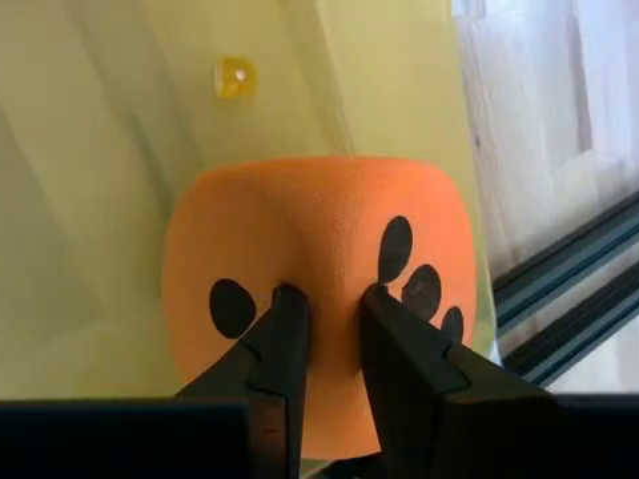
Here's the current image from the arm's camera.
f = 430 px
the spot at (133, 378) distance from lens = 17.5 centimeters
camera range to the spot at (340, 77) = 20.0 centimeters
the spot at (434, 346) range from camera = 7.6 centimeters
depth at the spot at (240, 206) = 11.1 centimeters
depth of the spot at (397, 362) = 8.0 centimeters
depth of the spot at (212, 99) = 17.5 centimeters
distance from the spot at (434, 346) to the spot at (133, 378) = 14.4 centimeters
